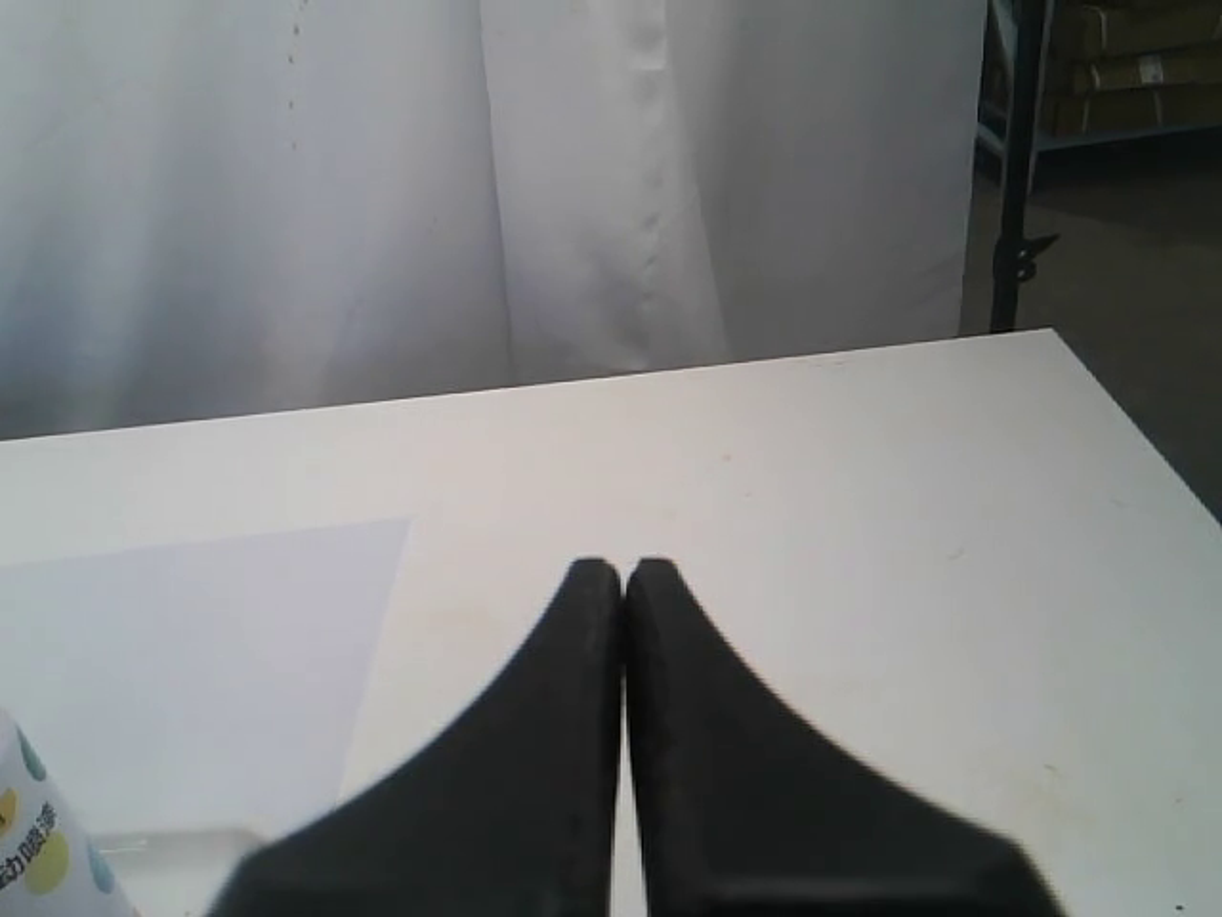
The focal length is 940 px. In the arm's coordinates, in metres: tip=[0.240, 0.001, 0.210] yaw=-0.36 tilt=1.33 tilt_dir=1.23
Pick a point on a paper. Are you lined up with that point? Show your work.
Paper: pixel (184, 679)
Spot straight below the gripper: below the image
Gap right in the image ≈ -0.227 m
Gap up in the image ≈ 0.231 m
Image right, in the arm's axes = (cos(yaw), sin(yaw)) = (cos(-0.36), sin(-0.36)) = (0.936, -0.352)
Image up, in the arm's axes = (-sin(yaw), cos(yaw)) = (0.352, 0.936)
Move = gap right × image right + gap up × image up = -0.227 × (0.936, -0.352) + 0.231 × (0.352, 0.936) = (-0.131, 0.296) m
Goal = tip + move = (0.240, 0.001) + (-0.131, 0.296) = (0.109, 0.297) m
Length of the move = √((-0.131)² + 0.296²) = 0.324 m
Lined up (within 0.02 m)? 0.324 ≥ 0.02, so no
